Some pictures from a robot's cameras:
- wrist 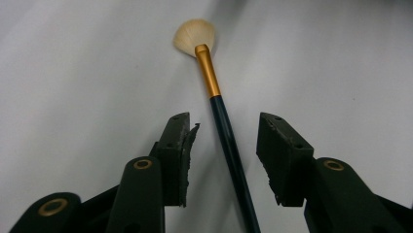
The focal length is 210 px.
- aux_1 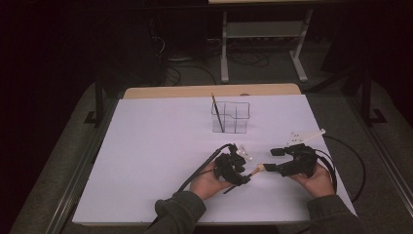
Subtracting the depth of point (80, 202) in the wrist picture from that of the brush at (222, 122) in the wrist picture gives 6.4 cm.
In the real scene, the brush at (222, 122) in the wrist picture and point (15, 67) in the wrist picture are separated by 12.6 cm, point to point.
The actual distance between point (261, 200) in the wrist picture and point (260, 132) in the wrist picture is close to 4.4 cm.
